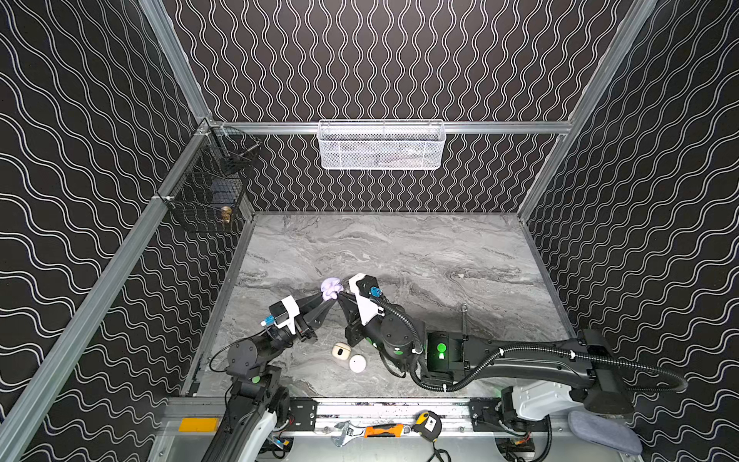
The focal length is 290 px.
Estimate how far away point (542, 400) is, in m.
0.562
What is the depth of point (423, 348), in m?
0.430
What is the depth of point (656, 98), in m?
0.669
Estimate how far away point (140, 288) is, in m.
0.684
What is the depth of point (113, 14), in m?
0.607
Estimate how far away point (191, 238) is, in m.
0.870
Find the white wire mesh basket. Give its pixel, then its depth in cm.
(387, 144), 103.9 cm
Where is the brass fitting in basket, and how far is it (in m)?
(226, 210), 0.833 m
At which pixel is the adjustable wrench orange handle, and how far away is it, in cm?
(373, 430), 73.0 cm
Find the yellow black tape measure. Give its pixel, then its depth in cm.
(428, 426), 72.0 cm
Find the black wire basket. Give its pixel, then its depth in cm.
(209, 195), 97.7 cm
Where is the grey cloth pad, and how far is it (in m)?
(605, 431), 0.716 m
